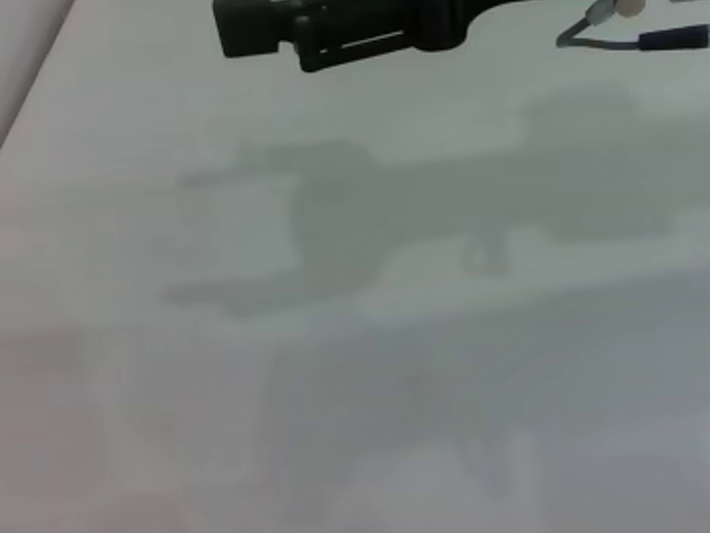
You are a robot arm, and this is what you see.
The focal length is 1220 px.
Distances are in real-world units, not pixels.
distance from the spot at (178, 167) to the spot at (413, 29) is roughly 25.0 centimeters
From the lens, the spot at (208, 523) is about 41.6 centimeters away.
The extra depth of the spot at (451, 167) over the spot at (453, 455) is 10.0 centimeters.
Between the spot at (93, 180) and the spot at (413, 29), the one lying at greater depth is the spot at (93, 180).
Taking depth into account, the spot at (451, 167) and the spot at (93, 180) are 16.0 centimeters apart.
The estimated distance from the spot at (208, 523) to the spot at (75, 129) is 23.7 centimeters.
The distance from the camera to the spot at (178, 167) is 54.7 centimeters.
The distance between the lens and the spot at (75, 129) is 58.0 centimeters.
